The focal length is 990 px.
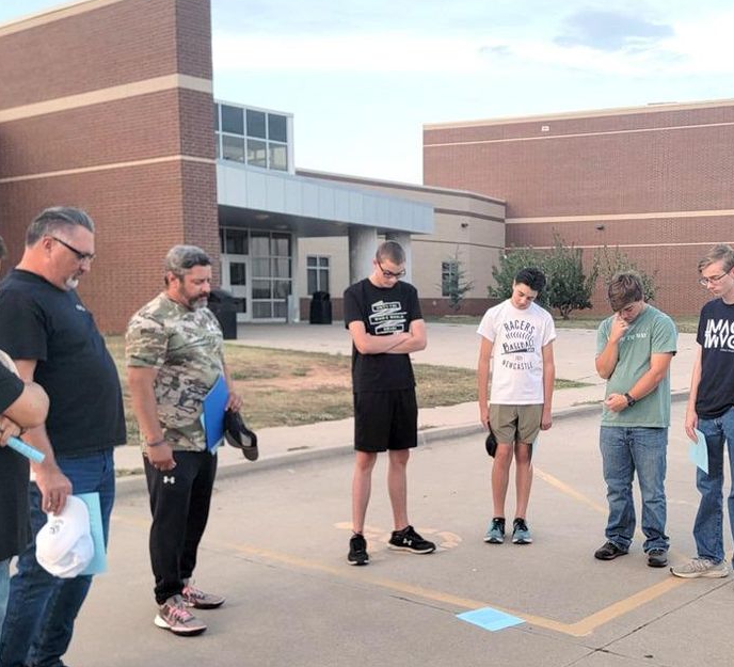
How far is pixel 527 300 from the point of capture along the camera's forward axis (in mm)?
6635

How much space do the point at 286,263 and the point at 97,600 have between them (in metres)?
33.2

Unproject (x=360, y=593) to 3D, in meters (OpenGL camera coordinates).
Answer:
(-0.04, -1.51, -5.67)

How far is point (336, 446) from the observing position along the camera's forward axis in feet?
34.5

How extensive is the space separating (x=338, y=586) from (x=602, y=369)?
7.25 feet

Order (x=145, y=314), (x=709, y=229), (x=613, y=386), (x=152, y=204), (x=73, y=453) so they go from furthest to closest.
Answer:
(x=709, y=229), (x=152, y=204), (x=613, y=386), (x=145, y=314), (x=73, y=453)

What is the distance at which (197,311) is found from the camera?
5.22 metres

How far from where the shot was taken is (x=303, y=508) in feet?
26.3

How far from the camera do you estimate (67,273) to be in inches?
162

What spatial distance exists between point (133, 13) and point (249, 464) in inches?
802

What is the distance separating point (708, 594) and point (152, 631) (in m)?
3.12

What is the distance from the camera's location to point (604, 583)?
578 centimetres

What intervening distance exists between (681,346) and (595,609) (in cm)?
2202

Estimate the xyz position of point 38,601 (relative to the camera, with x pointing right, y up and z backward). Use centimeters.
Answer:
(-130, -107, -400)

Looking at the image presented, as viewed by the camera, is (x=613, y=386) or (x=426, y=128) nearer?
(x=613, y=386)

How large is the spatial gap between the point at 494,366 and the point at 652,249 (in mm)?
46012

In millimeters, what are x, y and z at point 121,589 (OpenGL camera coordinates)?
(-1452, -1519, -5904)

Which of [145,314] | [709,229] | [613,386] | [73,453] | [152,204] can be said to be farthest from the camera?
[709,229]

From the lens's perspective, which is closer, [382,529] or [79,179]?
[382,529]

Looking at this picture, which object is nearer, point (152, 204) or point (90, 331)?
point (90, 331)

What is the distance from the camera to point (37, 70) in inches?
1162

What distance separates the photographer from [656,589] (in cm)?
563

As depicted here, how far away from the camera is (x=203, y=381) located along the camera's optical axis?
513 cm
